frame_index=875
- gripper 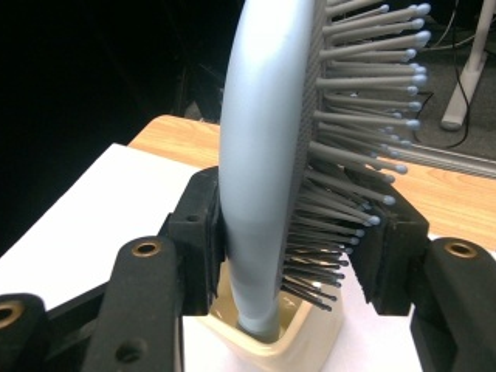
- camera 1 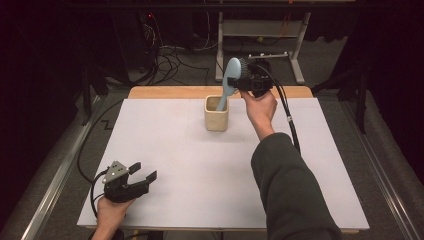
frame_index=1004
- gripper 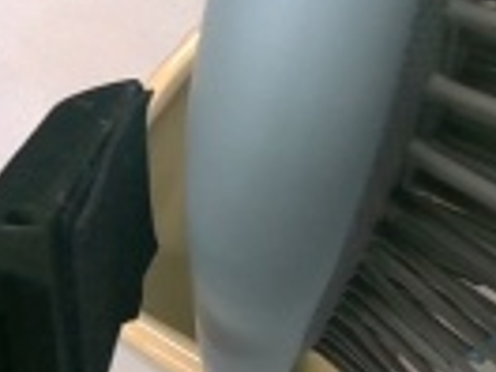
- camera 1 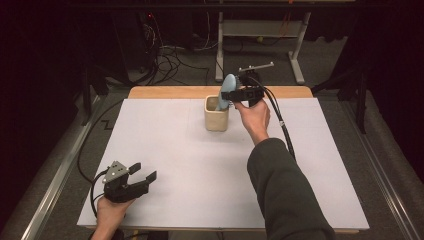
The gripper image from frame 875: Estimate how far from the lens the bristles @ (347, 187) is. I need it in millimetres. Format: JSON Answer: {"estimate_mm": 84}
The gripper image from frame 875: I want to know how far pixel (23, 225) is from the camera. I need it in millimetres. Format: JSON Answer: {"estimate_mm": 1042}
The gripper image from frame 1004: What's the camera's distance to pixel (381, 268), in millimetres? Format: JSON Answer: {"estimate_mm": 96}
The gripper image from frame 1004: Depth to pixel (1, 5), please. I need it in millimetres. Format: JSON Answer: {"estimate_mm": 385}
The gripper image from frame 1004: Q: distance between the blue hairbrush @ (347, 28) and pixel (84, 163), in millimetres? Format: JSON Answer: {"estimate_mm": 32}
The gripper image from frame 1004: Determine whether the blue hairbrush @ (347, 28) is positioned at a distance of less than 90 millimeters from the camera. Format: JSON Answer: {"estimate": true}
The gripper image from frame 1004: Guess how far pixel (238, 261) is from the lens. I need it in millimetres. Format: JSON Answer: {"estimate_mm": 81}
